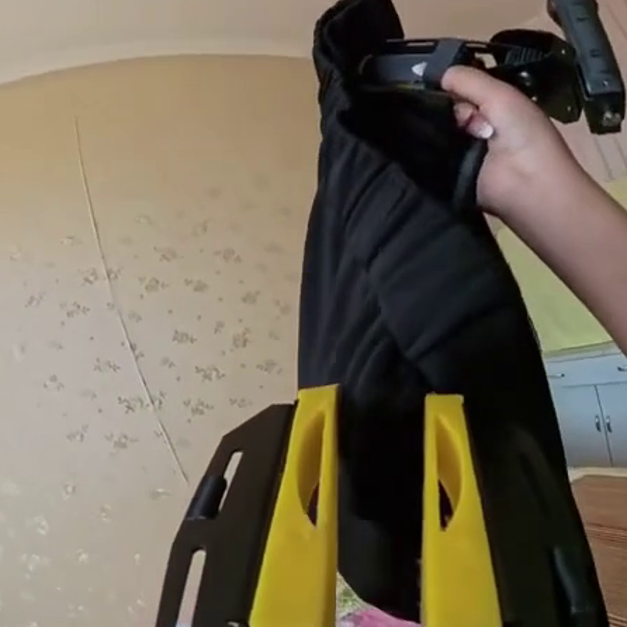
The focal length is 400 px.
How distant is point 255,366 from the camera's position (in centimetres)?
193.0

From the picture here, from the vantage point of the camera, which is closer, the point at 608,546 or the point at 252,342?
the point at 608,546

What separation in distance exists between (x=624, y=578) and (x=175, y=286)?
6.899 ft

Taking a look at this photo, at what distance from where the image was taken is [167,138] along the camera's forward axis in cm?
202.3

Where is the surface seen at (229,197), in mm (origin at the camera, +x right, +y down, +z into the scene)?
(-452, -620, 2100)

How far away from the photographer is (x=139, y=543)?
1.47 meters

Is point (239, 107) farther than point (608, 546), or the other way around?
point (239, 107)

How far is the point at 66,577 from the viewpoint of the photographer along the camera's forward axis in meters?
1.29

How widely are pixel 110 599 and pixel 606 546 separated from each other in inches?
78.69

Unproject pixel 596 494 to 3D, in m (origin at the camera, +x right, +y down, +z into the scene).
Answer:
(1.096, 0.670, 1.157)

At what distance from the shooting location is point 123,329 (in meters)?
1.70

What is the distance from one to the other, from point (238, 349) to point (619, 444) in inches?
98.54

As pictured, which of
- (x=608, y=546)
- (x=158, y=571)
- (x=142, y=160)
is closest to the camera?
(x=608, y=546)

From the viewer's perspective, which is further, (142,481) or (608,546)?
(142,481)

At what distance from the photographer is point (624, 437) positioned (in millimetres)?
1985

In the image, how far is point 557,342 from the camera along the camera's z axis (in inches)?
99.80

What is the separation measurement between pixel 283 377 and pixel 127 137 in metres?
1.51

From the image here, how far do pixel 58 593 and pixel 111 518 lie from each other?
1.451ft

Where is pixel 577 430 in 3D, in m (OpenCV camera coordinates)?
(1.879, 0.783, 2.315)

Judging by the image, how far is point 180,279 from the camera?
6.161 ft

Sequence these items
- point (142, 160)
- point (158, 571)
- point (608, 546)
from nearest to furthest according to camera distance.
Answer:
point (608, 546) < point (158, 571) < point (142, 160)

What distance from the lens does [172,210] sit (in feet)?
6.38

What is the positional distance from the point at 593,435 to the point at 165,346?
8.985 ft
